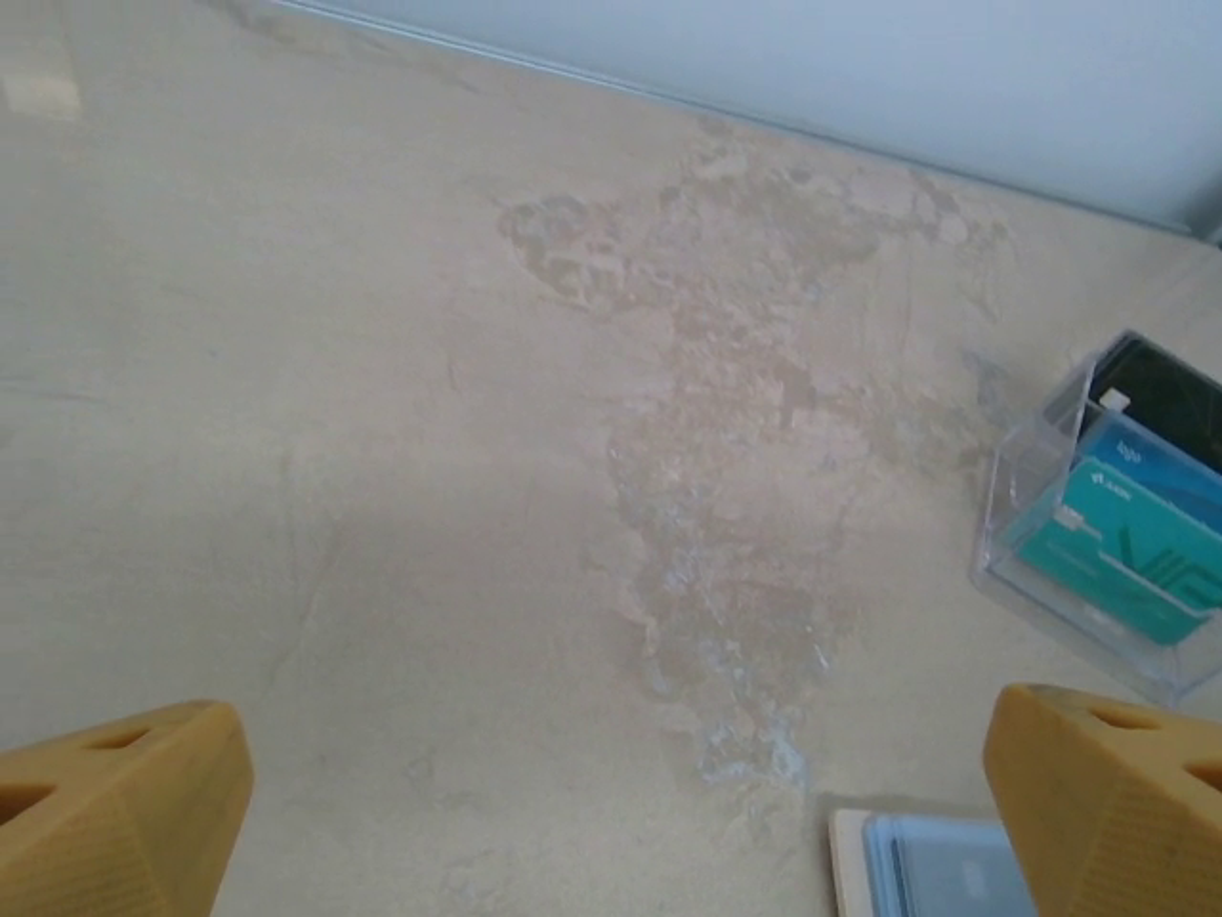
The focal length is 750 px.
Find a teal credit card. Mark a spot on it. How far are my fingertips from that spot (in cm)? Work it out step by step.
Where the fingertips would meet: pixel (609, 725), depth ≈ 9.4 cm
Teal credit card: pixel (1117, 545), depth ≈ 32.8 cm
Forward = object depth - fingertip depth = 32.8 - 9.4 = 23.4 cm
Right of the fingertips ≈ 22.8 cm
Down from the fingertips ≈ 0.7 cm
Total distance = sqrt(forward^2 + right^2 + down^2) = sqrt(23.4^2 + 22.8^2 + 0.7^2) = 32.7 cm
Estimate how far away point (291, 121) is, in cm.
35.7
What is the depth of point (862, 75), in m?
0.582
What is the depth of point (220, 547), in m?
0.235
